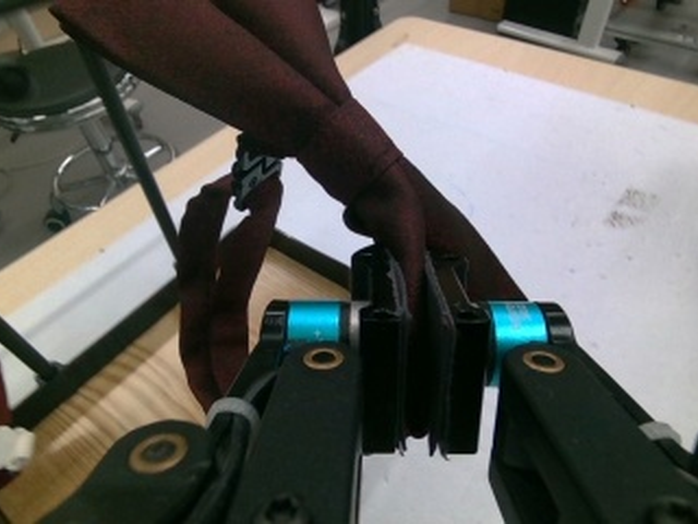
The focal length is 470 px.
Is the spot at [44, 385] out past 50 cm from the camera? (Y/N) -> N
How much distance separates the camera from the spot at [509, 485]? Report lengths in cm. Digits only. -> 7.1
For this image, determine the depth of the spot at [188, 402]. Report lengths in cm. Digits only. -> 25.0
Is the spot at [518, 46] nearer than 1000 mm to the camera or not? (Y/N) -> Y
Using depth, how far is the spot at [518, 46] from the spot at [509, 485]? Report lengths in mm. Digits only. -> 595
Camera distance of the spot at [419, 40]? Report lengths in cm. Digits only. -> 58.1
